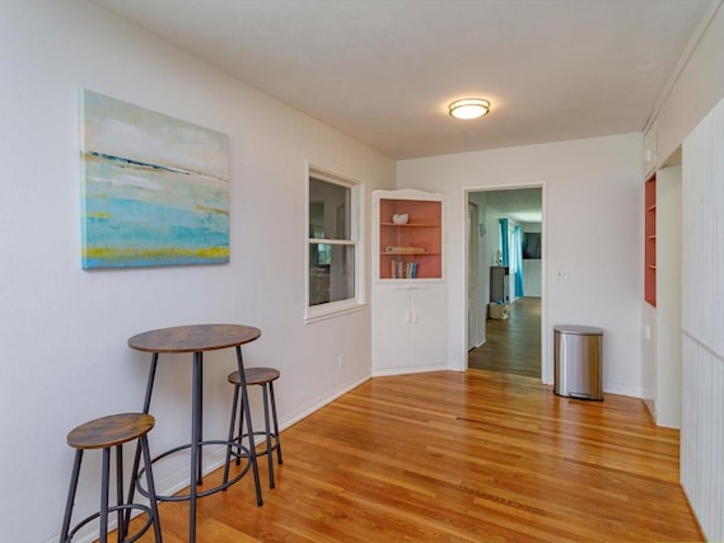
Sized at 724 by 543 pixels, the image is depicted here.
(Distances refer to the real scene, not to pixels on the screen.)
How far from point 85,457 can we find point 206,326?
797mm

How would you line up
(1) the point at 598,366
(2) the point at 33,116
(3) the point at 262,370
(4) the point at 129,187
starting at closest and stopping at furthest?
(2) the point at 33,116 < (4) the point at 129,187 < (3) the point at 262,370 < (1) the point at 598,366

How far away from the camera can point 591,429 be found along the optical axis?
3.04m

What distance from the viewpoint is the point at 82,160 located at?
6.07ft

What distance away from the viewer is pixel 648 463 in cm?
250

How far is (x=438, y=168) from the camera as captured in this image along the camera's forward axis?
4720mm

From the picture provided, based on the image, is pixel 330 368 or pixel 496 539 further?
pixel 330 368

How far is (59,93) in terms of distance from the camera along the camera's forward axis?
1.79 metres

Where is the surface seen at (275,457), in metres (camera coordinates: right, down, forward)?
(-0.59, 1.26, 2.71)

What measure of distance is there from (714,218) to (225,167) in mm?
2619

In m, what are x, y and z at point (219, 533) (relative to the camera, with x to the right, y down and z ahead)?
(-0.69, 1.28, 1.95)

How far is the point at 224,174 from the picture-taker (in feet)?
8.43

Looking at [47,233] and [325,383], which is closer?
[47,233]

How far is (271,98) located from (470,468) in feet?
9.69

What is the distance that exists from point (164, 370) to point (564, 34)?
113 inches

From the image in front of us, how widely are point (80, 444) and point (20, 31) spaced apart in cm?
168

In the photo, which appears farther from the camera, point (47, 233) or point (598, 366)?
point (598, 366)

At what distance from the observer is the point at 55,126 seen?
1779 millimetres

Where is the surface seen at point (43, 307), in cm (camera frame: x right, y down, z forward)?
(-137, 15, 175)

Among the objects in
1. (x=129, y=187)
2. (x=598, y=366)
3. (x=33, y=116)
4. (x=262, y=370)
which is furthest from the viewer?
(x=598, y=366)

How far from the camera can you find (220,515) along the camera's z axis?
208 cm

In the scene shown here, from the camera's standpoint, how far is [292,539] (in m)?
1.89

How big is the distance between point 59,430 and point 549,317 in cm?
408
